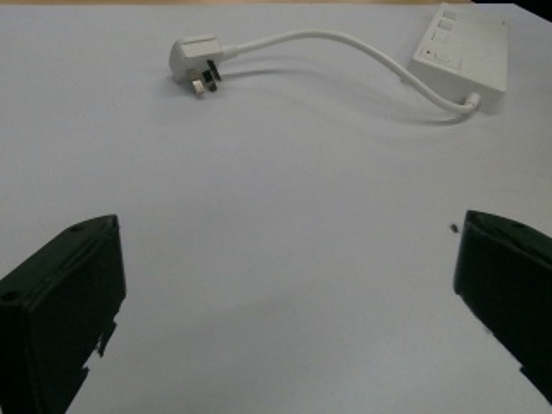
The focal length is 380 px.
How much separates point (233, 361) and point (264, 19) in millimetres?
373

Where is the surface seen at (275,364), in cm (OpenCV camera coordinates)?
(-0.1, 6.8, 16.0)

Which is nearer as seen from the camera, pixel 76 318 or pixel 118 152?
pixel 76 318

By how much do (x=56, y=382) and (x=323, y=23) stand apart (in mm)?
455

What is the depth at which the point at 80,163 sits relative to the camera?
216mm

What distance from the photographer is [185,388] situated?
0.479ft

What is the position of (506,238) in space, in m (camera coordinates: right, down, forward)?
(0.048, 0.007, 0.081)

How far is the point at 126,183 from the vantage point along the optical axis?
0.21 m

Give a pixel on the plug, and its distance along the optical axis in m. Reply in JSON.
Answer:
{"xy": [197, 59], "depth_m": 0.275}

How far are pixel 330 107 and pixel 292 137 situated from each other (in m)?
0.06

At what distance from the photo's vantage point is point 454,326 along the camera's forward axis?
0.19 meters

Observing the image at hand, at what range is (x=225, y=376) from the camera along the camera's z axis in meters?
0.15

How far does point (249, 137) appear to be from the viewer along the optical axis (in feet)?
0.87

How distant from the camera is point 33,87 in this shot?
0.843 feet

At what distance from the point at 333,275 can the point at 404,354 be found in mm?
49

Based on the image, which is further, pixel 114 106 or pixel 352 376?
pixel 114 106

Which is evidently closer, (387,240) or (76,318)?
(76,318)

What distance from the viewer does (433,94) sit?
0.33m
